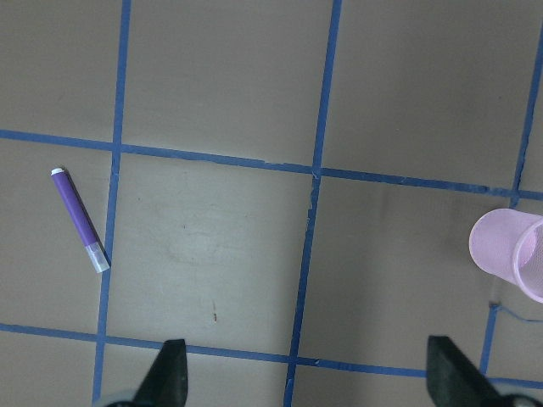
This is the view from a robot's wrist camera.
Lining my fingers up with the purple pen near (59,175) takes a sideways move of 26.7 cm left.
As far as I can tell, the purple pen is 46.4 cm from the camera.
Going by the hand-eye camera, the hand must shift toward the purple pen up.
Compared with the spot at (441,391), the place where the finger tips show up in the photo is higher.
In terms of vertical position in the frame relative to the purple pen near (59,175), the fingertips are further down.
